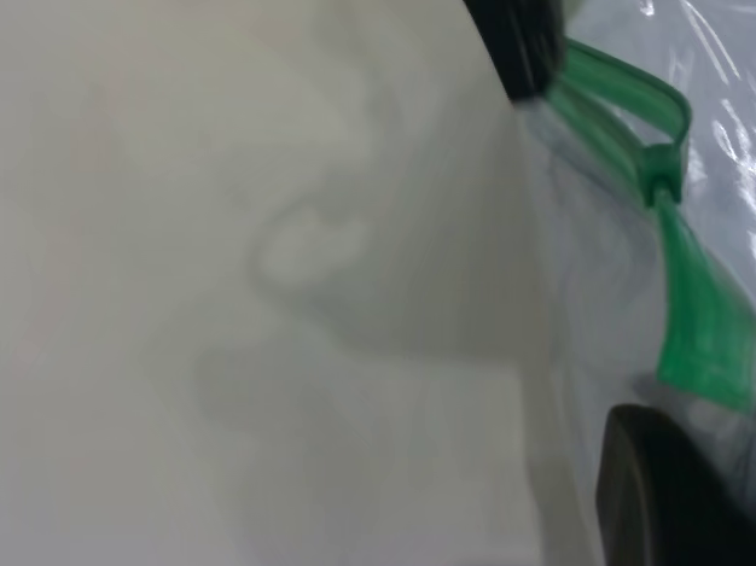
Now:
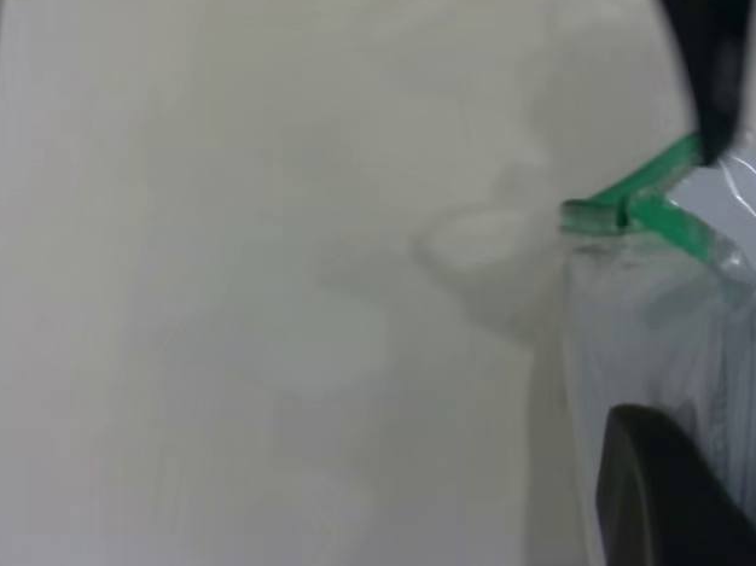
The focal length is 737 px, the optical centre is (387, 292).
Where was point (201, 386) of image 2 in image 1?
[10, 459]
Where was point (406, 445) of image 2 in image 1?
[258, 479]
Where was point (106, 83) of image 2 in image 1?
out of view
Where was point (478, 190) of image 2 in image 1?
[292, 153]
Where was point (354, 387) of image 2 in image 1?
[189, 422]
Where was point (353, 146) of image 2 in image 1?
[139, 126]
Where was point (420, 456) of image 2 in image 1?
[276, 488]
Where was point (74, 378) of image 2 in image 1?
out of view
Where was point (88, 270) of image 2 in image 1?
out of view
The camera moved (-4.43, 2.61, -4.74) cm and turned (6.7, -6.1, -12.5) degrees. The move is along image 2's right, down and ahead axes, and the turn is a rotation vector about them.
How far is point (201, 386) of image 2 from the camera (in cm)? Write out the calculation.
Match in image 1: (10, 459)
Lens distortion: small
With the camera's turn undone = (10, 459) rotated by (-6.7, 6.1, 12.5) degrees = (60, 464)
Parallax in x = 60 - 201 = -141 px
Pixels from centre = 60 - 387 = -327 px
Depth = (focal length * move right - pixels from centre * move ahead) / parallax = (737 * (-4.43) - (-327) * (-4.74)) / (-141) = (-3264.91 - 1549.98) / (-141) = -4814.89 / (-141) = 34.1 cm
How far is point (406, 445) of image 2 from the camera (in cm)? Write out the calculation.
Match in image 1: (258, 479)
Lens distortion: small
With the camera's turn undone = (258, 479) rotated by (-6.7, 6.1, 12.5) degrees = (287, 545)
Parallax in x = 287 - 406 = -119 px
Pixels from centre = 287 - 387 = -100 px
Depth = (focal length * move right - pixels from centre * move ahead) / parallax = (737 * (-4.43) - (-100) * (-4.74)) / (-119) = (-3264.91 - 474) / (-119) = -3738.91 / (-119) = 31.4 cm
